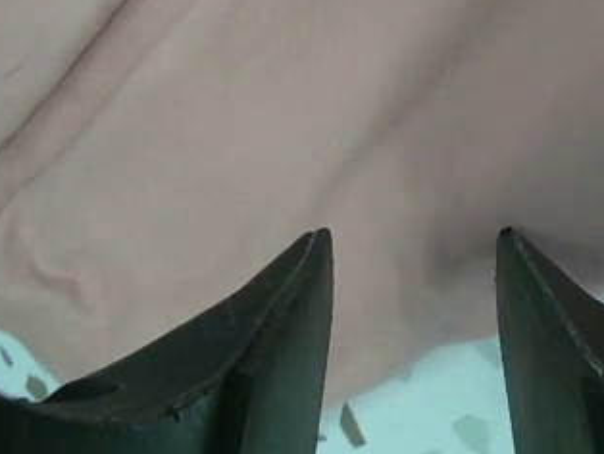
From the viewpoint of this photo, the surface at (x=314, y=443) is 0.13 m away.
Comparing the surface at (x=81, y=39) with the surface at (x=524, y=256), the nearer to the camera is the surface at (x=524, y=256).
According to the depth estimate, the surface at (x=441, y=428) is 0.22 m from the camera.
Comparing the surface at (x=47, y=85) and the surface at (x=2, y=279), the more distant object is the surface at (x=2, y=279).
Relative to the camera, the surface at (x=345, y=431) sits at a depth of 0.25 m.
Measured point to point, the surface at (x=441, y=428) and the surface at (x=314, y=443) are 0.10 m apart.
